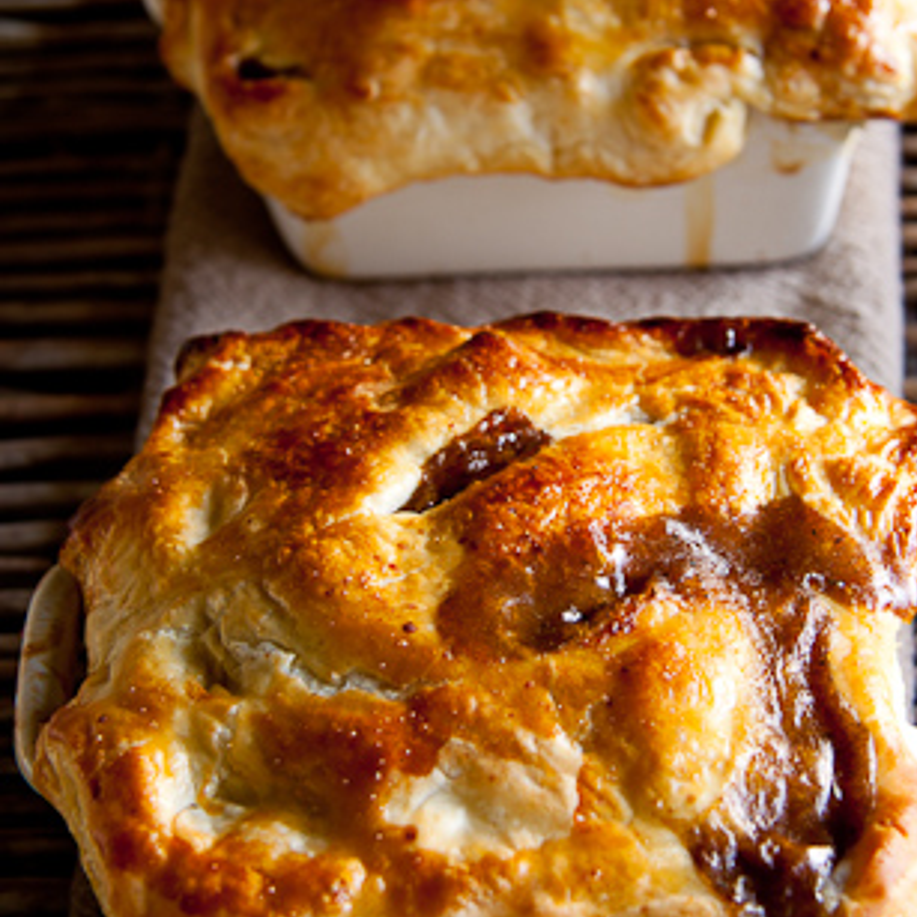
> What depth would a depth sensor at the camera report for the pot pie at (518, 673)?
48.7 cm
